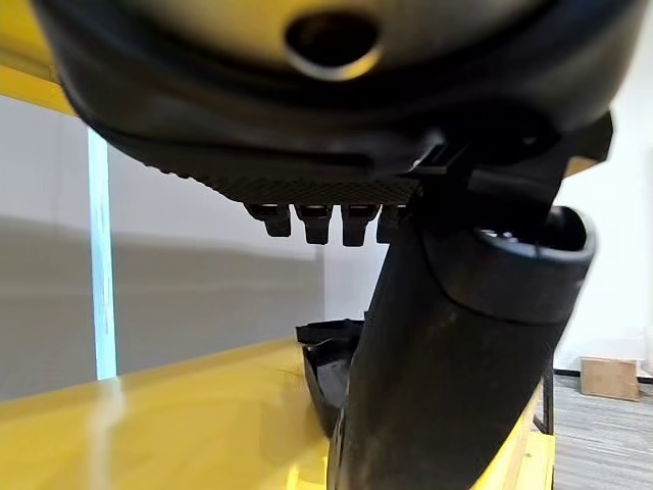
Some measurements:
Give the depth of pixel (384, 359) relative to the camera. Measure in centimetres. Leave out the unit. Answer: 7.7
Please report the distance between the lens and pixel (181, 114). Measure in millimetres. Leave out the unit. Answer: 51
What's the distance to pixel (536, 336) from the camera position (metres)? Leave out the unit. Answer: 0.063
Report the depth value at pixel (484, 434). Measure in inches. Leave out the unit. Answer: 2.9
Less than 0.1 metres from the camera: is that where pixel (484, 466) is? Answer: Yes.
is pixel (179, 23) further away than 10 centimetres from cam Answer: No.
